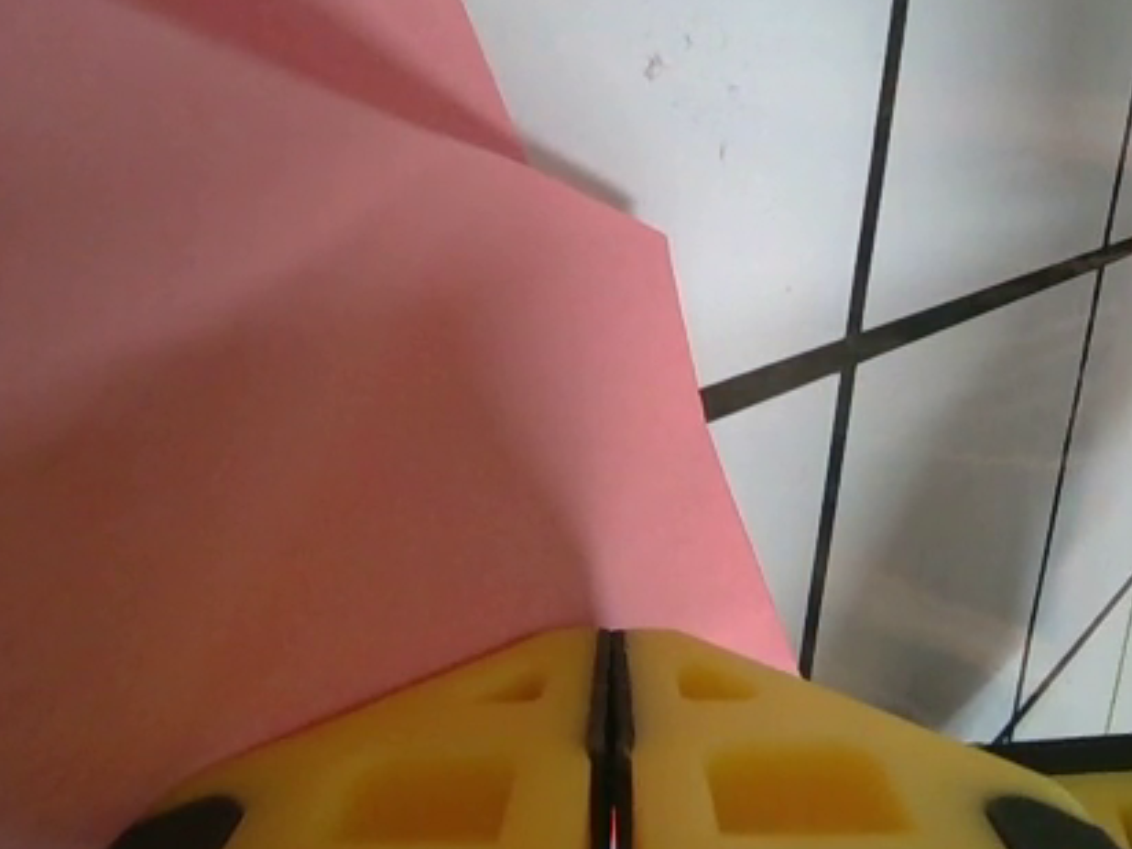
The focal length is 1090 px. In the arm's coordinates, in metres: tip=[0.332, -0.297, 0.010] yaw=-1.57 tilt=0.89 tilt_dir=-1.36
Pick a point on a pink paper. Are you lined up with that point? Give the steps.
Pink paper: pixel (179, 399)
Going straight down, the gripper lands at: (576, 659)
Error right in the picture ≈ -0.034 m
Error up in the picture ≈ 0.037 m
Picture right, in the arm's axes = (cos(yaw), sin(yaw)) = (cos(-1.57), sin(-1.57)) = (0.001, -1.000)
Picture up, in the arm's axes = (-sin(yaw), cos(yaw)) = (1.000, 0.001)
Move = error right · picture right + error up · picture up = -0.034 · (0.001, -1.000) + 0.037 · (1.000, 0.001) = (0.037, 0.034) m
New position = tip + move = (0.332, -0.297) + (0.037, 0.034) = (0.369, -0.263) m
Distance to move = √(0.037² + 0.034²) = 0.050 m
Lined up (within 0.02 m)? 0.050 ≥ 0.02, so no
